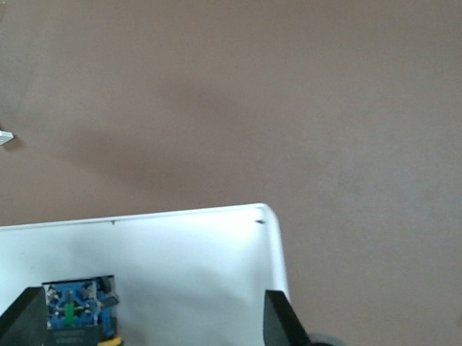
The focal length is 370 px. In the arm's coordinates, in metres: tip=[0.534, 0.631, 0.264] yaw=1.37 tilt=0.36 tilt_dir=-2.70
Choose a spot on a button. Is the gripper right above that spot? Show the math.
Button: pixel (79, 311)
Where the gripper would land: (185, 278)
Offset right in the picture ≈ -0.056 m
Offset up in the picture ≈ -0.015 m
Picture right, in the arm's axes = (cos(yaw), sin(yaw)) = (cos(1.37), sin(1.37)) = (0.199, 0.980)
Picture up, in the arm's axes = (-sin(yaw), cos(yaw)) = (-0.980, 0.199)
Move = offset right · picture right + offset up · picture up = -0.056 · (0.199, 0.980) + (-0.015) · (-0.980, 0.199) = (0.004, -0.058) m
New position = tip + move = (0.534, 0.631) + (0.004, -0.058) = (0.538, 0.573) m
Distance to move = √(0.004² + (-0.058)²) = 0.058 m
Lined up (within 0.02 m)? 0.058 ≥ 0.02, so no
